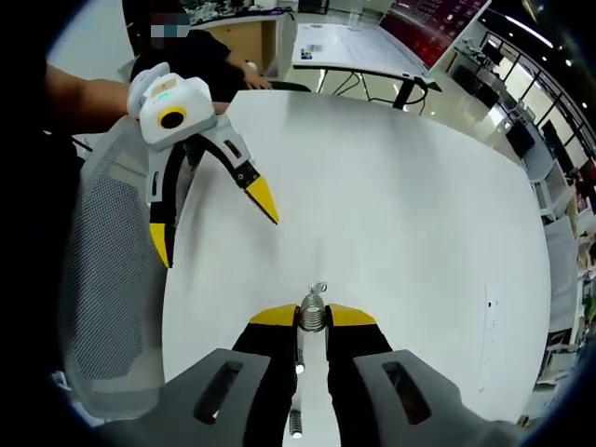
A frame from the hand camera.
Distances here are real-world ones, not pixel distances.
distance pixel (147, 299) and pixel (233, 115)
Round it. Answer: approx. 39cm
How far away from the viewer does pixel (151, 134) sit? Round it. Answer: approx. 12cm
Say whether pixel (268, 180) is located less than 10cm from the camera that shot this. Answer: no
